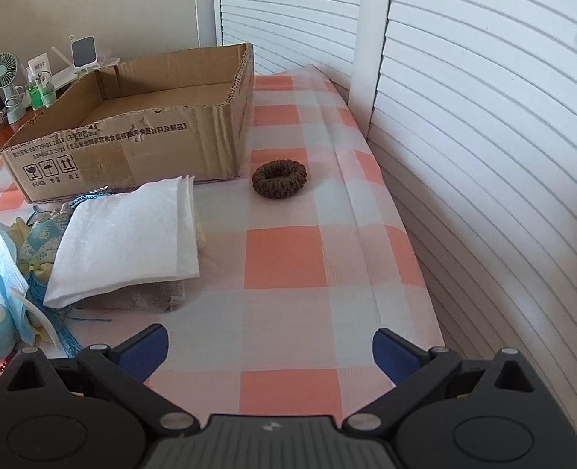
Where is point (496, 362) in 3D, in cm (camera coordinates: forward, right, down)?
(7.7, 6.5, 3.8)

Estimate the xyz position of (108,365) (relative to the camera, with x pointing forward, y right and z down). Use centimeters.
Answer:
(7.6, -5.2, 3.7)

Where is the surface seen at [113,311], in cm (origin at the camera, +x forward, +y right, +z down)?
(19.5, -12.3, 5.2)

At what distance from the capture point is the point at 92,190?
0.272 m

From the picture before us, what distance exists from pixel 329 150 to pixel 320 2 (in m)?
0.333

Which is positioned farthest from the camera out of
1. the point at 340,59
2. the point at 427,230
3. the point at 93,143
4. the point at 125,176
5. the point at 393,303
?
the point at 340,59

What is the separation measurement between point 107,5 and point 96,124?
2.876ft

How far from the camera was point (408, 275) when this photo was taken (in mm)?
220

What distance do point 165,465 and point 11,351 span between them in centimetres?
22.0

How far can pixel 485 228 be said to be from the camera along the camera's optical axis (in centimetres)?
29.6

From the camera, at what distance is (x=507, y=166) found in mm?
249

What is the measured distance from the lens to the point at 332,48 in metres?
0.472

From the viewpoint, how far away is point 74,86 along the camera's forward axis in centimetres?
34.1

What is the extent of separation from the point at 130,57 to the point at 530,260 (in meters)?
1.150

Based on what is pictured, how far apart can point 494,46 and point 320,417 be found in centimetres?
31.5

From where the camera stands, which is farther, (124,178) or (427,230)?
(427,230)

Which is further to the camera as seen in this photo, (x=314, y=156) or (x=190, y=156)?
(x=314, y=156)

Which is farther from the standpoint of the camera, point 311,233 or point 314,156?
point 314,156

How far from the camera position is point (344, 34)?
0.430 metres

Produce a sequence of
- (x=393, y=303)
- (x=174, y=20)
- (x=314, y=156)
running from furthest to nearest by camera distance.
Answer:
(x=174, y=20) > (x=314, y=156) > (x=393, y=303)

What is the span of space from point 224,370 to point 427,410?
0.447 feet

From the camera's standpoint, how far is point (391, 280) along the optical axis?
8.50 inches

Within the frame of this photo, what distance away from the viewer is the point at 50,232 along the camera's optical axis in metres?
0.211
